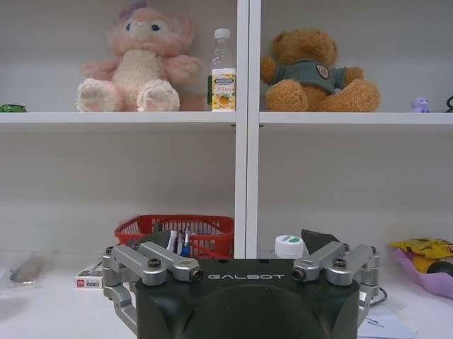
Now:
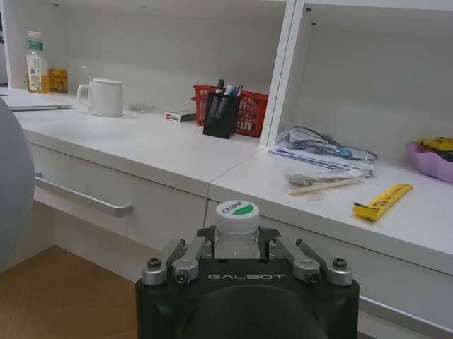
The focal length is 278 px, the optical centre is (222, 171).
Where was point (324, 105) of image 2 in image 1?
[286, 218]
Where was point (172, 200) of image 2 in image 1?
out of view
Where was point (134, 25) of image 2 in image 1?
[11, 147]
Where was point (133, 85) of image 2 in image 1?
[18, 225]
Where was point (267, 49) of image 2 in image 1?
[203, 161]
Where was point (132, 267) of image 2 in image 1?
out of view
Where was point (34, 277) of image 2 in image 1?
out of view
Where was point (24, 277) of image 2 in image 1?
out of view
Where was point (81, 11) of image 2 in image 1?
out of view
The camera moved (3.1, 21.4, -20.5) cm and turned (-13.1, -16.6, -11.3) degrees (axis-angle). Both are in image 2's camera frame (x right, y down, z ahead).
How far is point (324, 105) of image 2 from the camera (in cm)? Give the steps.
In image 1: (286, 218)
Lens distortion: small
Corrected for the turn = (286, 218) rotated by (13.1, 16.6, 11.3) degrees = (372, 177)
Disparity in y = 177 - 105 = 72 px
Pixels from centre = 177 - 171 = 6 px
Depth = (focal length * move down - pixels from centre * move ahead) / disparity = (278 * 21.4 - 6 * (-20.5)) / 72 = (5949.2 - (-123)) / 72 = 6072.2 / 72 = 84.3 cm
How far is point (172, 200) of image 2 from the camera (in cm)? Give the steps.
In image 1: out of view, so can't triangulate
Estimated depth ~ 43.2 cm
